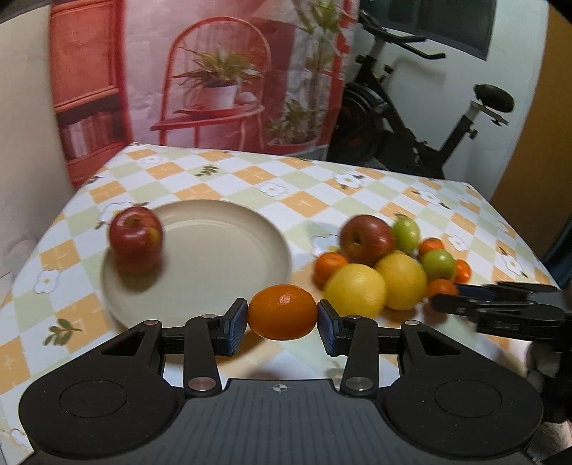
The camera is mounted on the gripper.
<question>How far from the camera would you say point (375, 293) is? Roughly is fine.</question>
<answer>0.22 m</answer>
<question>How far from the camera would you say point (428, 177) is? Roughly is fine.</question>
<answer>1.18 m</answer>
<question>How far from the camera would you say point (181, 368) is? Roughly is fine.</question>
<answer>0.19 m</answer>
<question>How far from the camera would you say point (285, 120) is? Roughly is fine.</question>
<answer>1.09 m</answer>
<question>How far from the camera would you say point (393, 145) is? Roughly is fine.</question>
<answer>1.26 m</answer>
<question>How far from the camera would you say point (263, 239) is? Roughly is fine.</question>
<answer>0.31 m</answer>
